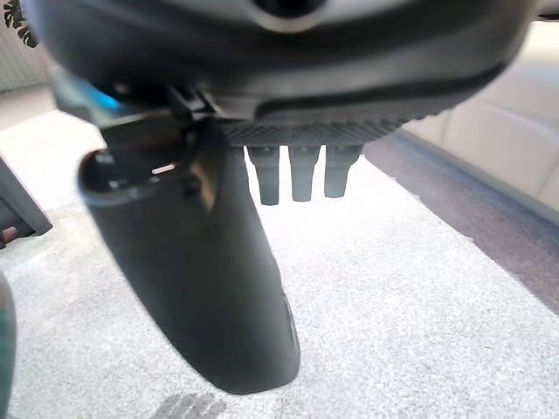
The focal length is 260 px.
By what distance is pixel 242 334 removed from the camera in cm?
6.7

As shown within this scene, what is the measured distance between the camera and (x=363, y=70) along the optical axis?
0.155 ft

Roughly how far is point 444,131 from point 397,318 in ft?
1.692

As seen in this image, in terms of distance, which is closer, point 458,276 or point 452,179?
point 458,276

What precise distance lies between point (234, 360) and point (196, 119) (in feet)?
0.197

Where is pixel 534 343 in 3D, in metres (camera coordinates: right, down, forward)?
(0.371, 0.186, 0.377)

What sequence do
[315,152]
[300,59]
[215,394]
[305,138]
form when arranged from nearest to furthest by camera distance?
[300,59] < [305,138] < [315,152] < [215,394]

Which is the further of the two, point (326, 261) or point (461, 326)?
point (326, 261)

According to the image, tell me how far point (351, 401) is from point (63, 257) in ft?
2.723

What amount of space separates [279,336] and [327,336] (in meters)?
0.413

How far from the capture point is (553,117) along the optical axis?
1.418 feet

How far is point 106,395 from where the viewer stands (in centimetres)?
43.2

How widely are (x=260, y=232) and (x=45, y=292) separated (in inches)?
32.75

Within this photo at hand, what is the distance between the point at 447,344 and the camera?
40.2cm

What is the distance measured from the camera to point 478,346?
39.0cm

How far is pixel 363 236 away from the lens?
0.621 metres

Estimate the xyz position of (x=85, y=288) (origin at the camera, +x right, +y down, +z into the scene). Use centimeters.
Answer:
(-47.4, 17.6, 63.9)

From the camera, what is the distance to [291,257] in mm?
605

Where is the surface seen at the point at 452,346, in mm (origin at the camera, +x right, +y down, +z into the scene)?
(262, 196, 398)

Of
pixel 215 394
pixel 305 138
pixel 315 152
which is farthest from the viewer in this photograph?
pixel 215 394

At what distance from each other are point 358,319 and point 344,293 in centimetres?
5.8

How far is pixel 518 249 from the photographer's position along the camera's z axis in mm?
519

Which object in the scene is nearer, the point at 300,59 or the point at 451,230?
the point at 300,59
